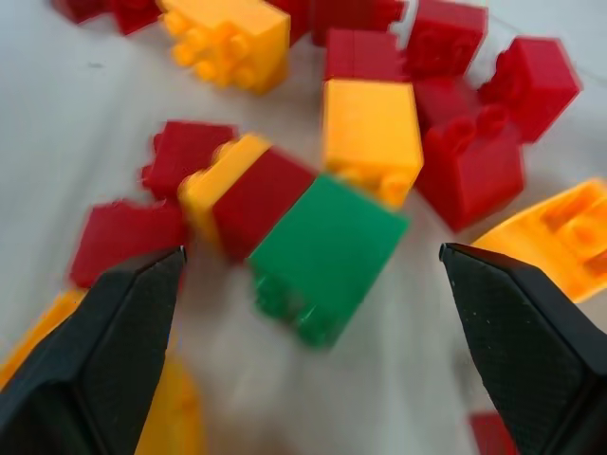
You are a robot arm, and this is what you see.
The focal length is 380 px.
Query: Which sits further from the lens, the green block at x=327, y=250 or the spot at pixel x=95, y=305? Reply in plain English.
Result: Between the spot at pixel x=95, y=305 and the green block at x=327, y=250, the object deeper in the scene is the green block at x=327, y=250.
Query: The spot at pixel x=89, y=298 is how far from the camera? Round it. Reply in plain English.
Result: The distance from the camera to the spot at pixel x=89, y=298 comes out to 7 cm.
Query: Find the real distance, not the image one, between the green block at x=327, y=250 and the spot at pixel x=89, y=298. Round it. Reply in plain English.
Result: The real-world distance between the green block at x=327, y=250 and the spot at pixel x=89, y=298 is approximately 6 cm.
